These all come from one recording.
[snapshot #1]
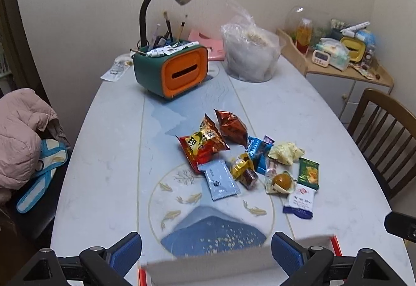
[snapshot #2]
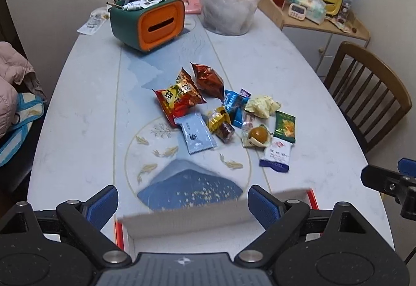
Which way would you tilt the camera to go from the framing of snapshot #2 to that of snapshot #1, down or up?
Up
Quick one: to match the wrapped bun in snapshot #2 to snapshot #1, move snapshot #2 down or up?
Down
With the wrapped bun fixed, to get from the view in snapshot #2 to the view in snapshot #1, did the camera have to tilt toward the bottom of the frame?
No
